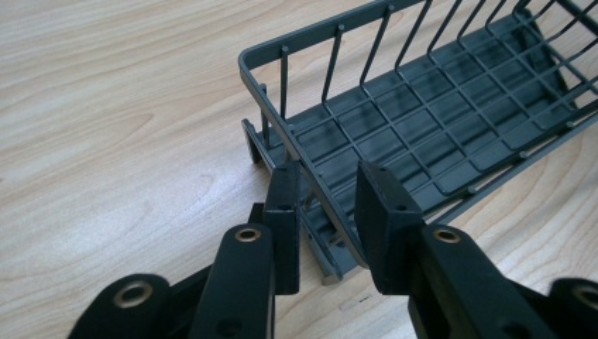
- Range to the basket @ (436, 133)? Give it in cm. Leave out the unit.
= 20.3
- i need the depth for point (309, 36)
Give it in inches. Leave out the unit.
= 4.6
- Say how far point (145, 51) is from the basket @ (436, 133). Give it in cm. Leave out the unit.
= 22.4
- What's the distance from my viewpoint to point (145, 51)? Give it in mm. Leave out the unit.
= 237
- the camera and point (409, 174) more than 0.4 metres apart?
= no
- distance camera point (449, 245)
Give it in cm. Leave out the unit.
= 6.7
